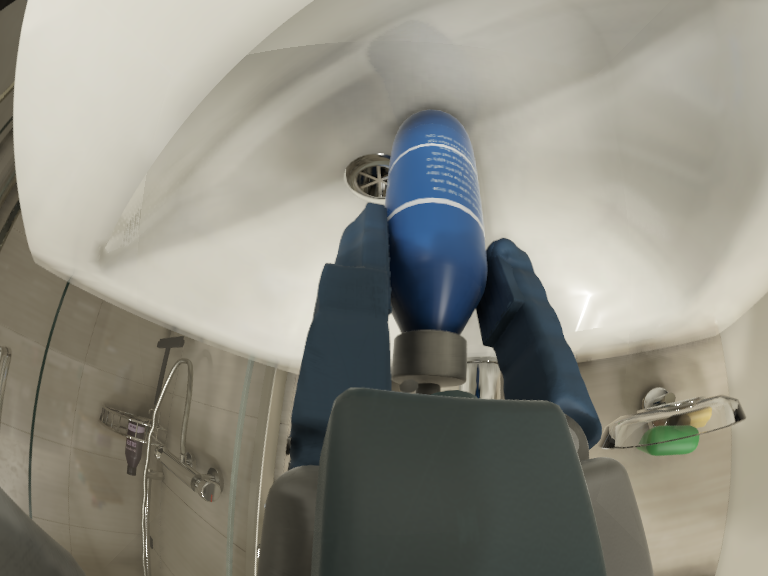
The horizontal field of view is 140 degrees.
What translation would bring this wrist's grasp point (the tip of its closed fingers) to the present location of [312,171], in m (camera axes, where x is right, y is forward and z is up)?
(-0.051, 0.069, 0.061)

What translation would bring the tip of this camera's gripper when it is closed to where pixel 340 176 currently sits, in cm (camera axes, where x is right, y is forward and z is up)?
(-3.1, 7.5, 5.8)

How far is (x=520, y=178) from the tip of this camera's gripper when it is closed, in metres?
0.122

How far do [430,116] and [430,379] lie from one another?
12.7 centimetres

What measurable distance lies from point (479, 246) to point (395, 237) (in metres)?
0.033

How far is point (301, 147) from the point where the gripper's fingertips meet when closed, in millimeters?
100

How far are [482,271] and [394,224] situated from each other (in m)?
0.040

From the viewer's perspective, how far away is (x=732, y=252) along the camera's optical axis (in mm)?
95

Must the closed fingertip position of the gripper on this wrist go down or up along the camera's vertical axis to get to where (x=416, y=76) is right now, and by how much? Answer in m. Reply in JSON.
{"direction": "up", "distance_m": 0.087}

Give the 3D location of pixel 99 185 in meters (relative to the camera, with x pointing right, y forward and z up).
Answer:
(-0.131, 0.097, 0.047)

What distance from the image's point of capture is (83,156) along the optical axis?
8.0 cm

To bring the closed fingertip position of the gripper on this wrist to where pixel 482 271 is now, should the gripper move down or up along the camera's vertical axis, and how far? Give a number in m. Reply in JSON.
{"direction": "down", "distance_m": 0.019}

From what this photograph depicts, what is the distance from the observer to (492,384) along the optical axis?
285 millimetres

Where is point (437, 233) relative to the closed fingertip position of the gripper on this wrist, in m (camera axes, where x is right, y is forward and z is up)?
(0.021, -0.038, -0.005)

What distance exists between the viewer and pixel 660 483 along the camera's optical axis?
0.192 m

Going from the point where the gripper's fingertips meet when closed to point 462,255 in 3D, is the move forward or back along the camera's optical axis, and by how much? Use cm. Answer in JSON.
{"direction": "back", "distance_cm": 3.7}

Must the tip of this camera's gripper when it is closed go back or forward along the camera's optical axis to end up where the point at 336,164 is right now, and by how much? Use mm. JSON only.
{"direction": "forward", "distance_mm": 63}

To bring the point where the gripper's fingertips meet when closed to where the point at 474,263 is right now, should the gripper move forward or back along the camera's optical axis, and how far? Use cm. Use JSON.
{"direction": "back", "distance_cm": 3.4}

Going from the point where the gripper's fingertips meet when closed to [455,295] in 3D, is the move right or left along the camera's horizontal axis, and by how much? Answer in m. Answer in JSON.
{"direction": "right", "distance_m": 0.028}

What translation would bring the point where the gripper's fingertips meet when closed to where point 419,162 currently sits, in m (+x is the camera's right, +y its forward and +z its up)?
(0.017, -0.019, 0.030)
